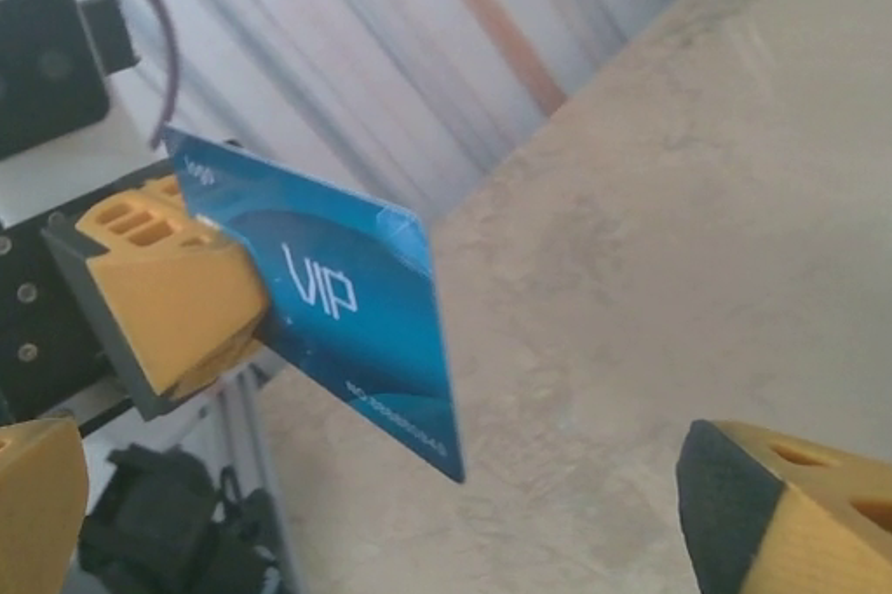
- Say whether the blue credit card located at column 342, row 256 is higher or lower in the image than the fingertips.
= higher
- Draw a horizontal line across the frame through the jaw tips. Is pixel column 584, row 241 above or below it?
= above
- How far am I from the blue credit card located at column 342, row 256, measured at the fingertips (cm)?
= 3.4
